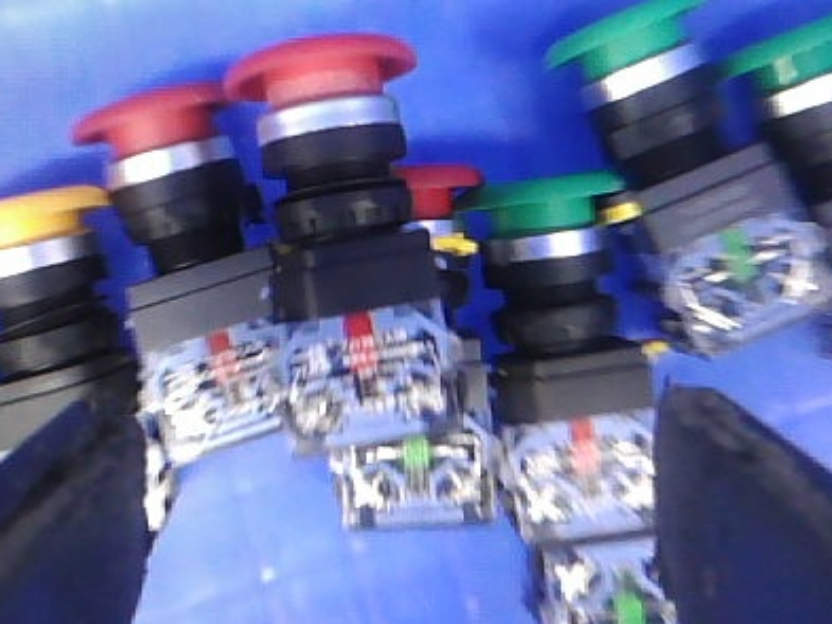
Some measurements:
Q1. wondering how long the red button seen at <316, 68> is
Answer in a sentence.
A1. The object referred to as the red button seen at <316, 68> is roughly 3.8 centimetres long.

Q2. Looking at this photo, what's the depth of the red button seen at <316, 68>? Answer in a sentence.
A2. The distance between the lens and the red button seen at <316, 68> is 19.9 centimetres.

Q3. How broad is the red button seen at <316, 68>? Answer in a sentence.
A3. The true width of the red button seen at <316, 68> is 1.2 centimetres.

